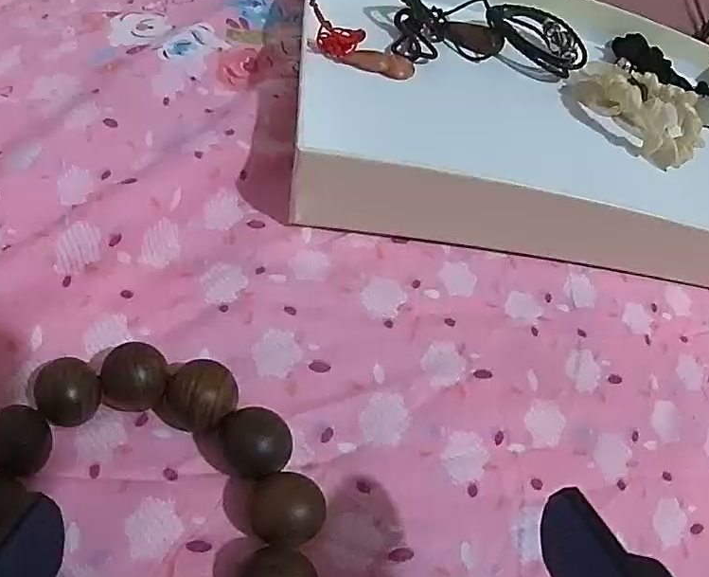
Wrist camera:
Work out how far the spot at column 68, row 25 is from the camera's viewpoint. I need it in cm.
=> Estimated at 27.7 cm.
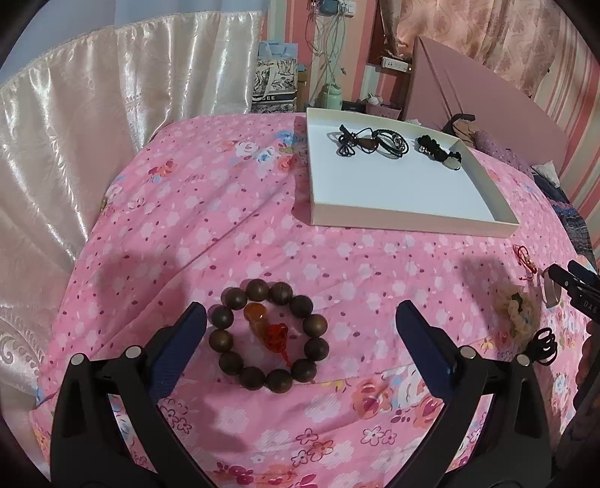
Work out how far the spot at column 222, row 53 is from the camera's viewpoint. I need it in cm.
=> Estimated at 46.4 cm.
